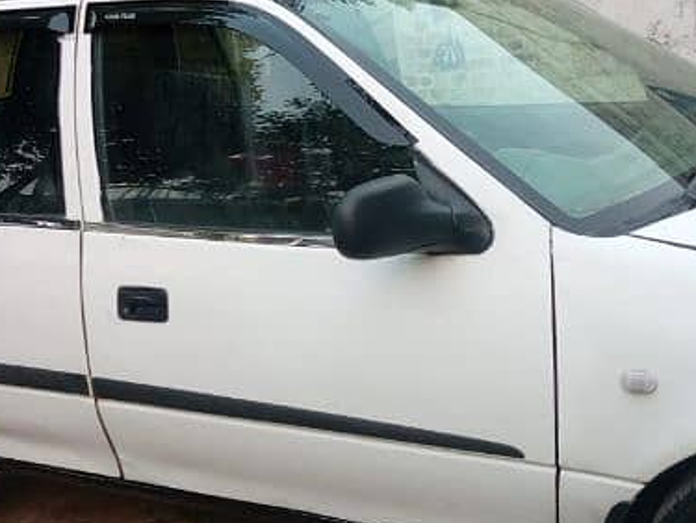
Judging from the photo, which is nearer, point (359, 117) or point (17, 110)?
point (359, 117)

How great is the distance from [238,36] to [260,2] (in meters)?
0.10

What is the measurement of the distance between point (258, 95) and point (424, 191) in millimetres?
654

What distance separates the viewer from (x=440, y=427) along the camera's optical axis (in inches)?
119

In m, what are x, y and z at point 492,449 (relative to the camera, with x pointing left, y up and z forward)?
(-0.34, -0.45, 2.97)

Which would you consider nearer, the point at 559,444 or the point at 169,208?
the point at 559,444

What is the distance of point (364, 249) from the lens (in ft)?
9.24

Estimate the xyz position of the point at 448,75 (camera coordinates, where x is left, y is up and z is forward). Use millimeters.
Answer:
(-262, 488, 3318)

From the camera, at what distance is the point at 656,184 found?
3.07 meters

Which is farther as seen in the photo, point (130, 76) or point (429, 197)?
point (130, 76)

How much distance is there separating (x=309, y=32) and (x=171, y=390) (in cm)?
103

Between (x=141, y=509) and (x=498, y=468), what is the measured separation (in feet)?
6.38

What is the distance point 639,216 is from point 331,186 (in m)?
0.76

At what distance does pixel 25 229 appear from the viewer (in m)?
3.62

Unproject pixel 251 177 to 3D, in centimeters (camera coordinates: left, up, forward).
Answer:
(25, 22, 330)

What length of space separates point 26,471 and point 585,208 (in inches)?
80.8

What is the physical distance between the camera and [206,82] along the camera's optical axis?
341 centimetres

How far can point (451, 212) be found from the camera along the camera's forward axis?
288 centimetres

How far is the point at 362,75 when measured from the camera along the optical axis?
313cm

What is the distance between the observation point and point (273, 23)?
327cm

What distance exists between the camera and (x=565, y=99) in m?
3.34
